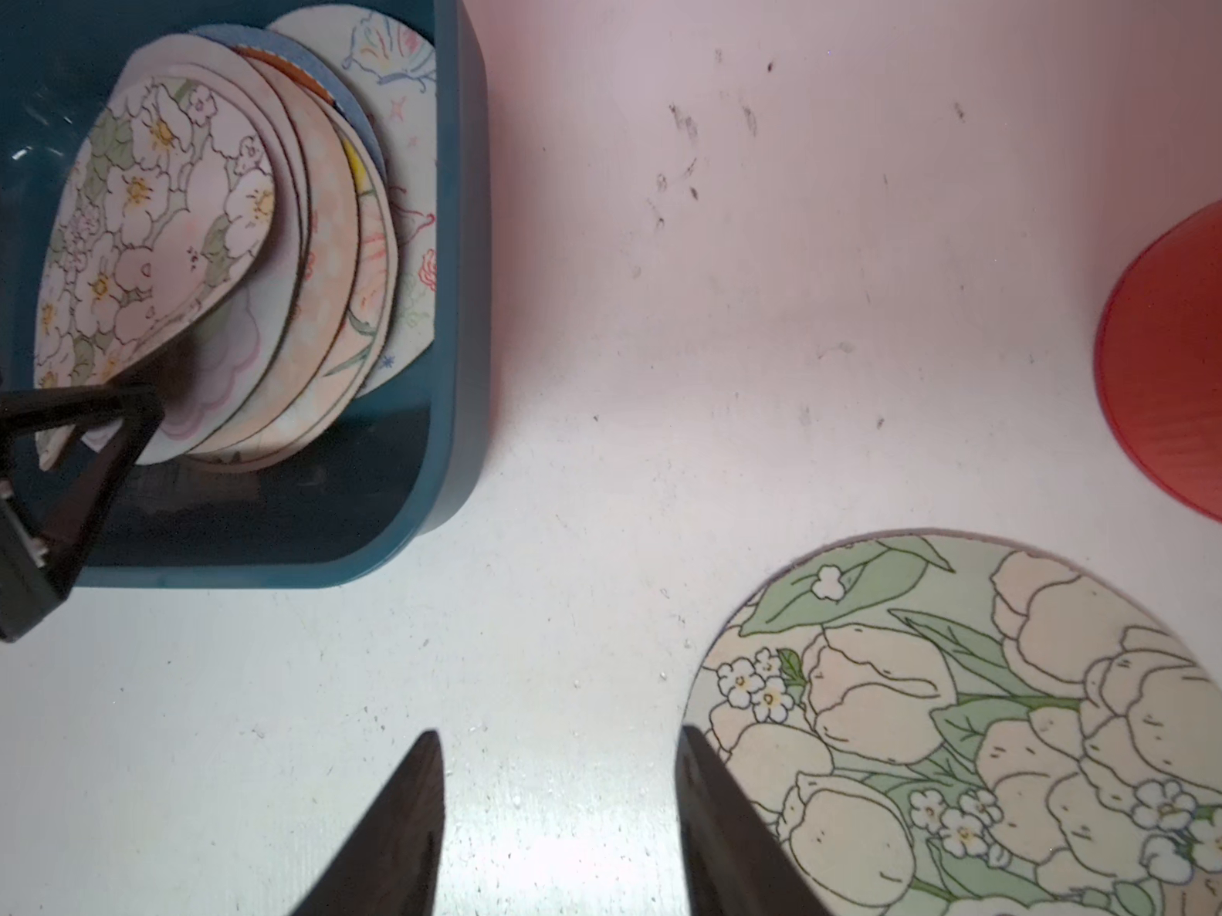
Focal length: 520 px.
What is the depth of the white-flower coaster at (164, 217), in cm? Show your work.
Actual size ≈ 13.1 cm
Edges: (123, 371), (199, 83)
Apparent size = √((199 − 123)² + (371 − 83)²) = 298 px
Depth = focal length × actual size / apparent size = 520 × 13.1 / 298 = 22.9 cm
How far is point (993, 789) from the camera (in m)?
0.18
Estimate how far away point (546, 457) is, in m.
0.23
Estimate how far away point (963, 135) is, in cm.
19.8
